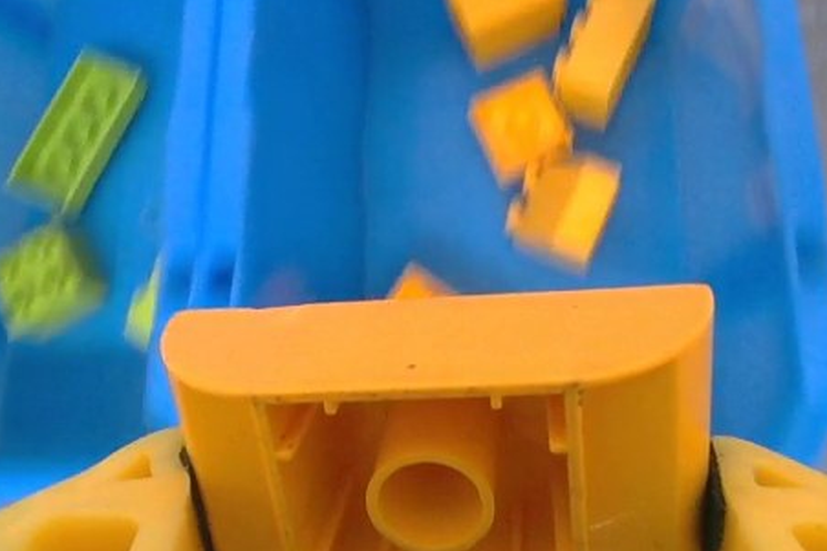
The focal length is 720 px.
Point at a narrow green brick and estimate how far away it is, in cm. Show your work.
Position in the image: (85, 121)
Endpoints: (39, 202), (117, 61)
Apparent size = sqrt((117 - 39)**2 + (202 - 61)**2) = 161 px
Real size ~ 6.9 cm
Depth = focal length * real size / apparent size = 720 * 6.9 / 161 = 30.9 cm
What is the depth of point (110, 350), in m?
0.290
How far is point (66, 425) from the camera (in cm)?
28.4
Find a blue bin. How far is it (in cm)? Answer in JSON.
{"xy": [348, 172], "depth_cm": 27.2}
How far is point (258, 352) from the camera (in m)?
0.076
